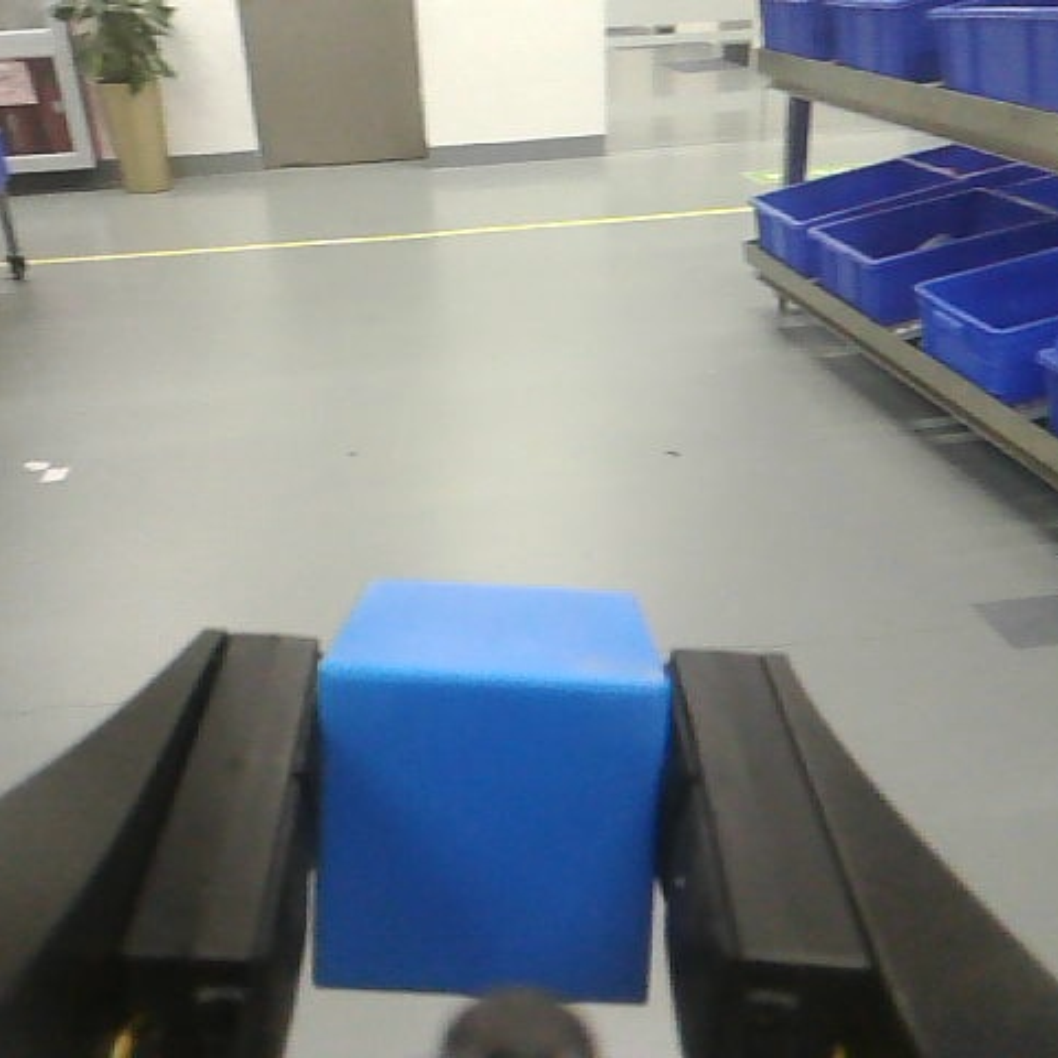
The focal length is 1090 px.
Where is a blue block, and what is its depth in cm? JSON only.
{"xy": [494, 717], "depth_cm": 10.7}
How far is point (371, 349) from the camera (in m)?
3.125
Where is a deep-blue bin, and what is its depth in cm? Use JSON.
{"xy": [911, 230], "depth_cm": 266.0}
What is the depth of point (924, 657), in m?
1.731
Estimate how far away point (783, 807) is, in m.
0.093
